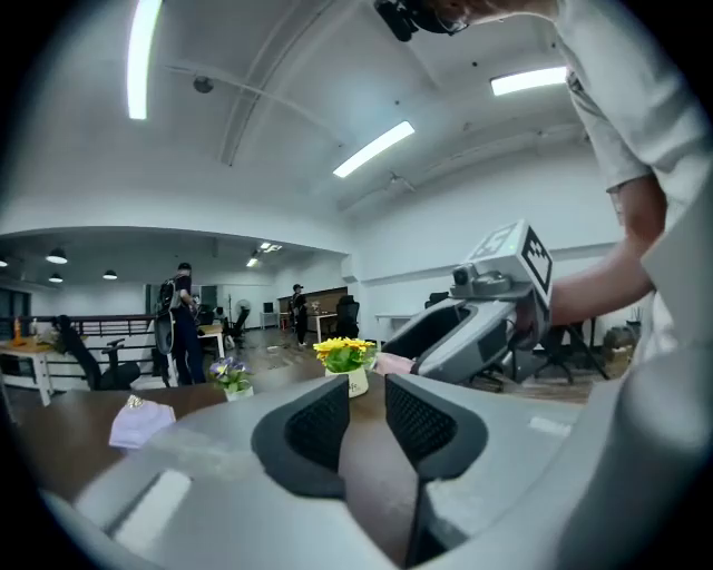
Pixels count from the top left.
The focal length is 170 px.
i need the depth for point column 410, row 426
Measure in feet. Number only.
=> 0.3
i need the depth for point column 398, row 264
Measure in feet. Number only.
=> 10.1
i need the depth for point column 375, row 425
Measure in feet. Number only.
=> 1.0
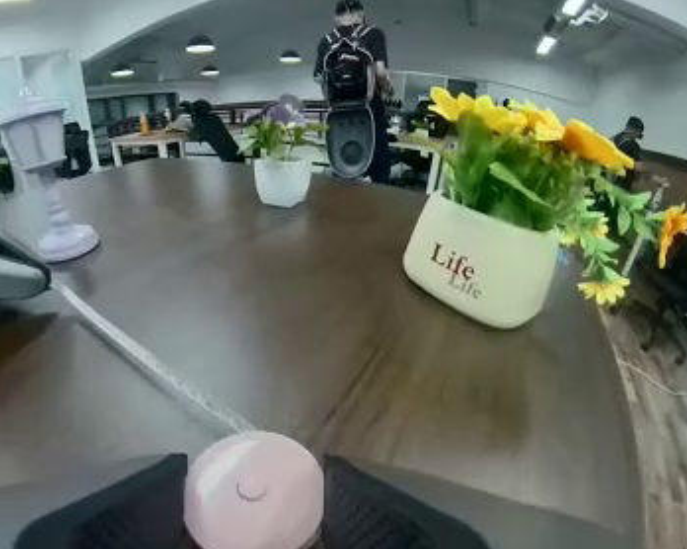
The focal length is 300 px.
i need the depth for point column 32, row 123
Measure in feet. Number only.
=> 0.6
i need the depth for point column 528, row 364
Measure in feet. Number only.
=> 0.7
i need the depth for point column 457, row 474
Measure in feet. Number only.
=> 0.4
